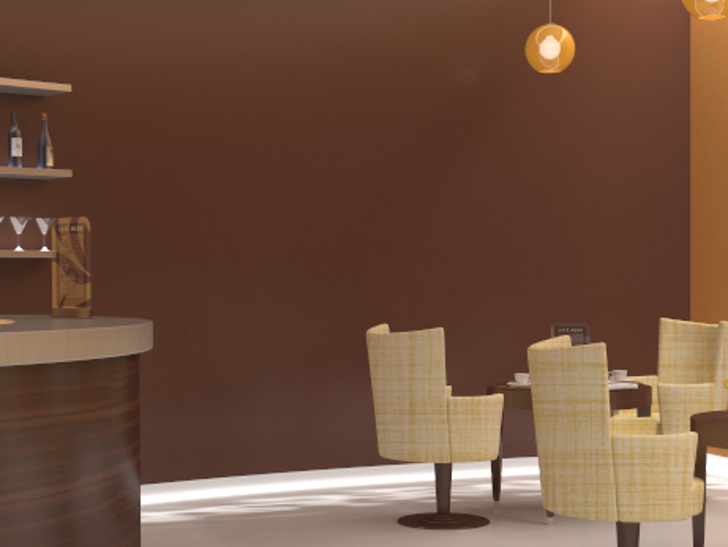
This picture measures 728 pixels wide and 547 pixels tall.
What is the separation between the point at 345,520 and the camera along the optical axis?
23.8 feet

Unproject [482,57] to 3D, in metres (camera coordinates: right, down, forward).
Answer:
(0.75, -1.37, 8.95)

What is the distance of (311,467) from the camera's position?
27.7 feet

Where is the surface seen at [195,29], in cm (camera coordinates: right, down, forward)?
(-97, -140, 806)

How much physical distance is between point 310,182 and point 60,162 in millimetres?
1590

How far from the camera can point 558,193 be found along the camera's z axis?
30.0ft

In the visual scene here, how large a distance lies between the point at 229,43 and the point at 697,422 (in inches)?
151

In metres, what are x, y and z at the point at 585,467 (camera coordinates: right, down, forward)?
(0.83, 0.73, 5.25)

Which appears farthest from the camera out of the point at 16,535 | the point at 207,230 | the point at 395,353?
the point at 207,230

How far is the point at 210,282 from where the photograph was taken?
26.6ft

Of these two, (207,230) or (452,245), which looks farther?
(452,245)

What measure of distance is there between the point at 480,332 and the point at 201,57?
2.49 metres

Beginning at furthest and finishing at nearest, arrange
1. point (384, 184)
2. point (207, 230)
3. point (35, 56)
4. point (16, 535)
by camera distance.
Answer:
point (384, 184), point (207, 230), point (35, 56), point (16, 535)

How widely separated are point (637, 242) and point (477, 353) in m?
1.36

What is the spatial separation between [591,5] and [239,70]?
249cm

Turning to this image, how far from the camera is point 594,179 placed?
30.3 feet

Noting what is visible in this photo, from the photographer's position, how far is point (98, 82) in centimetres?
771

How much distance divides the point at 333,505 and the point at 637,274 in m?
2.82

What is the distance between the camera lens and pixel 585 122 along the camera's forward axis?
9.20 meters

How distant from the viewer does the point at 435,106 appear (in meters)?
8.82

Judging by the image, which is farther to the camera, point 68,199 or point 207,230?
point 207,230

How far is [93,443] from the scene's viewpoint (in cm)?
461
